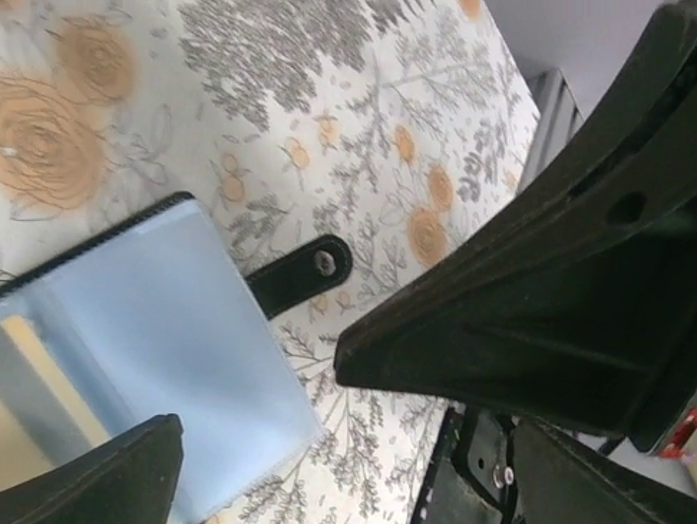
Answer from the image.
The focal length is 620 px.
**Question:** Along the line the hand is pointing, how far ahead of the fingertips does the card holder at column 124, row 338 lie?
A. 49 millimetres
B. 86 millimetres
C. 150 millimetres
**Answer:** A

**Question:** Side of the card holder at column 124, row 338 with respect to the end effector: left or right?
A. right
B. left
**Answer:** B

